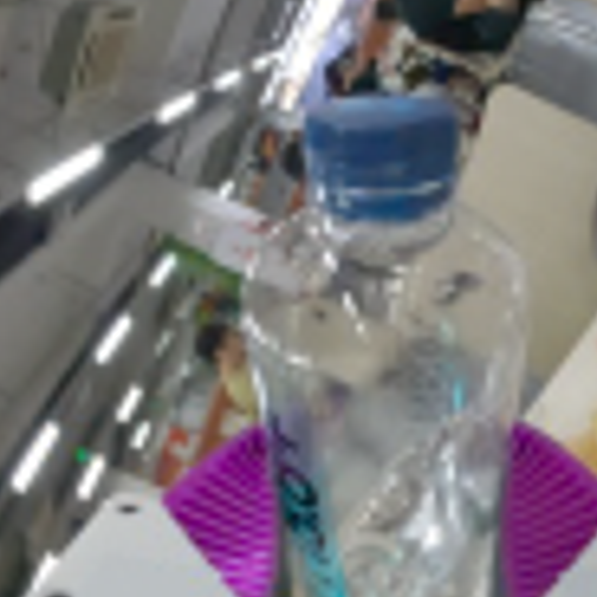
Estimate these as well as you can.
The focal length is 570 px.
**Question:** The spot at pixel <282, 321> from the spot at pixel <81, 502>, distance (m)? No need to be exact. Answer in a sentence.
**Answer:** The spot at pixel <81, 502> lies at a distance from the spot at pixel <282, 321> of about 6.8 m.

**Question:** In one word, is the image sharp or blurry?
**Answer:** blurry

**Question:** Which is closer to where the photo was taken from, the blue cap at <386, 146> or the spot at pixel <561, 314>? Answer in a sentence.
**Answer:** Of the blue cap at <386, 146> and the spot at pixel <561, 314>, the lower depth value goes to the blue cap at <386, 146>.

**Question:** Can you tell how far the spot at pixel <282, 321> is from the camera (m)? No need to be exact. Answer in a sentence.
**Answer:** The camera is separated from the spot at pixel <282, 321> by 0.1 m.

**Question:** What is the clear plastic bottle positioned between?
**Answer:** two purple ridged gripper fingers

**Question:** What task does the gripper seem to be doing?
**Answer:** grasping a plastic bottle

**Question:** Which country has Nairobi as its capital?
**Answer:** Nairobi is the capital of Kenya.

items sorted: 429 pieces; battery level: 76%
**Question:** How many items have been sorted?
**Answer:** 429 pieces

**Question:** Find the distance between the spot at pixel <593, 100> and the camera. In m, please. No need to be exact. Answer in a sentence.
**Answer:** Looking through the camera, the spot at pixel <593, 100> is about 2.3 m away.

